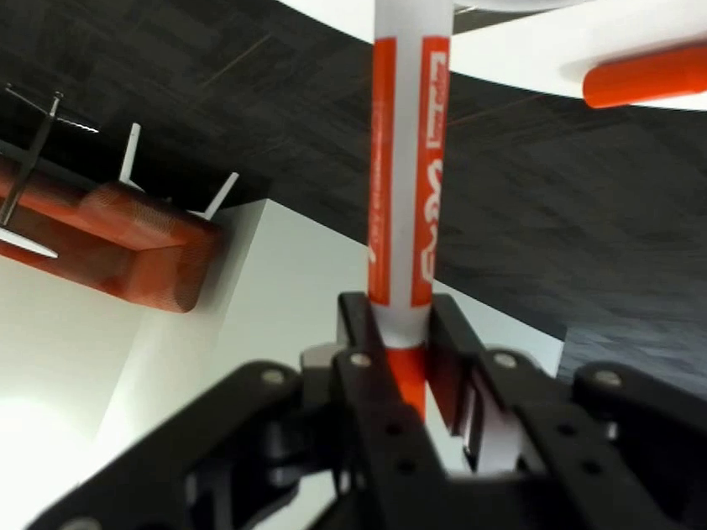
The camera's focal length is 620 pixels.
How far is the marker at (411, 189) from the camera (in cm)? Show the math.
Real size ≈ 1.7 cm
Edge pixels: (371, 188), (441, 190)
Apparent size = sqrt((441 - 371)^2 + (190 - 188)^2) = 70 px
Distance from the camera = focal length * real size / apparent size = 620 * 1.7 / 70 = 15.1 cm
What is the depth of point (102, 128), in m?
3.669
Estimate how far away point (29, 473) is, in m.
4.612
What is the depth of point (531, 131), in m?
2.080
